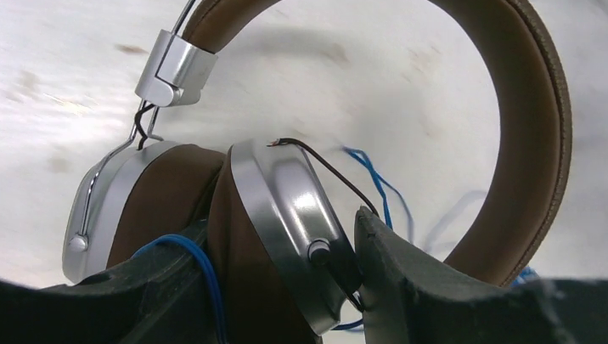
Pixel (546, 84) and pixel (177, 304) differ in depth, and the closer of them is pixel (177, 304).
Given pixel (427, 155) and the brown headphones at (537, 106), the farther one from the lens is pixel (427, 155).
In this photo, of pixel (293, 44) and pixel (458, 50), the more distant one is pixel (458, 50).
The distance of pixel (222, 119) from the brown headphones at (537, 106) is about 0.158 m.
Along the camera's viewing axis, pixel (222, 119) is 0.217 m out.
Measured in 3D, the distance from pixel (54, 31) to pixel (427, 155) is 0.242 m.
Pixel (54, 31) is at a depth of 0.183 m.
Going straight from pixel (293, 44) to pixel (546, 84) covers 0.148 m.
